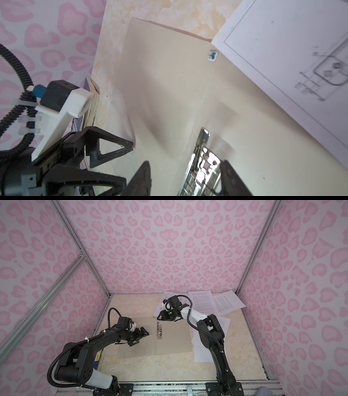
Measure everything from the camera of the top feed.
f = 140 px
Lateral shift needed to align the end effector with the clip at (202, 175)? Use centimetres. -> Right 2.2 cm
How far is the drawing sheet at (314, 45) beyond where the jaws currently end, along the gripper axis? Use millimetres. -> 49 mm
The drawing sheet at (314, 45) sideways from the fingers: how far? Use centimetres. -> Right 10.2 cm
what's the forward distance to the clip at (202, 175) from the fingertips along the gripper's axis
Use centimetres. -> 4.2 cm
